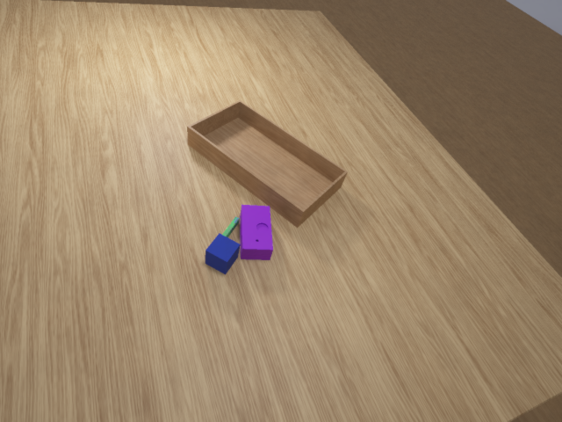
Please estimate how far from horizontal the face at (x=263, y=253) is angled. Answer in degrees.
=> 88
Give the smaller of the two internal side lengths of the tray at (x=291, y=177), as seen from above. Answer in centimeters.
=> 14.7
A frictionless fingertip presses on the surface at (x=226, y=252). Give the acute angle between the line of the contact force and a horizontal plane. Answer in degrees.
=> 89
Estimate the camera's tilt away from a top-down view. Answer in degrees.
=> 41
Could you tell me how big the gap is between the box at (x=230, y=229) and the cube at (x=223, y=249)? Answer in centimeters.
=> 1.0
